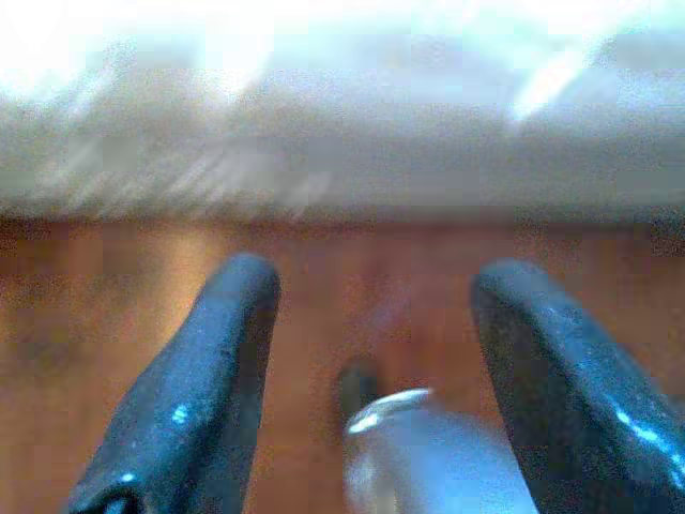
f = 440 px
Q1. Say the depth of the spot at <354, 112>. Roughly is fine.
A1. 26 cm

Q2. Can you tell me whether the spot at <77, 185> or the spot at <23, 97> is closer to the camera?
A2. the spot at <23, 97>

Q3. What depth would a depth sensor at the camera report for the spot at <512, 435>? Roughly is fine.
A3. 8 cm

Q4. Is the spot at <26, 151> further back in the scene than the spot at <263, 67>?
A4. yes

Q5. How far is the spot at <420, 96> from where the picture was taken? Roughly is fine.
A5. 26 cm

